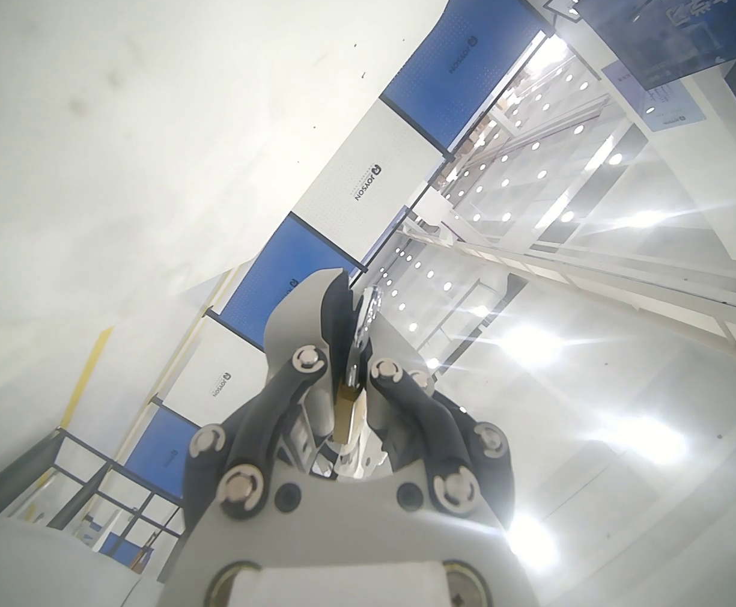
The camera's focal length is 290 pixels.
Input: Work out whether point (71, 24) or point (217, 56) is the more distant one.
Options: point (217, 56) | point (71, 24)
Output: point (217, 56)
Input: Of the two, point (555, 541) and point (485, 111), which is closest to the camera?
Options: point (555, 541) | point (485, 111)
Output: point (485, 111)
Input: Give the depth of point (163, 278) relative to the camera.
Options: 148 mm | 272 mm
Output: 272 mm
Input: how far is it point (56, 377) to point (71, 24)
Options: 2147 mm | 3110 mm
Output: 2147 mm
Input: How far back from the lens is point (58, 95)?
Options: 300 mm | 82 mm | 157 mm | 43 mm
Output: 82 mm
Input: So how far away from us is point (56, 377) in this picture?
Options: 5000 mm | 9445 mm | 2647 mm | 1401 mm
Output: 1401 mm
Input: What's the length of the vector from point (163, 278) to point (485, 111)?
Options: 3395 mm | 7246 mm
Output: 3395 mm
